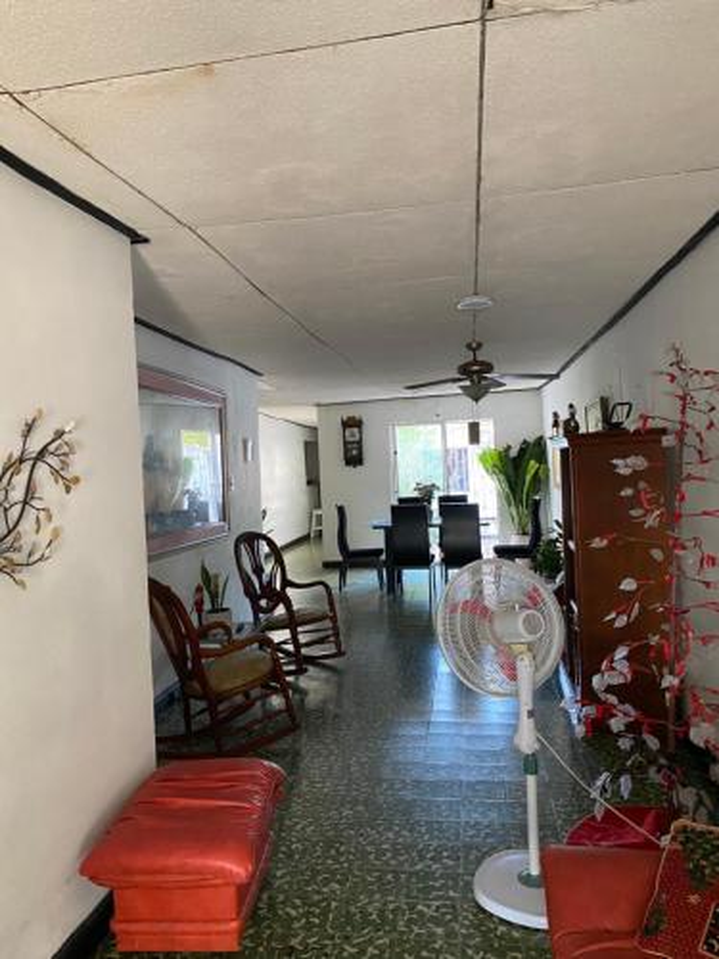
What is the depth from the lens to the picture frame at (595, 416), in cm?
482.6
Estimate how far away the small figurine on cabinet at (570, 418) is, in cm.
411.3
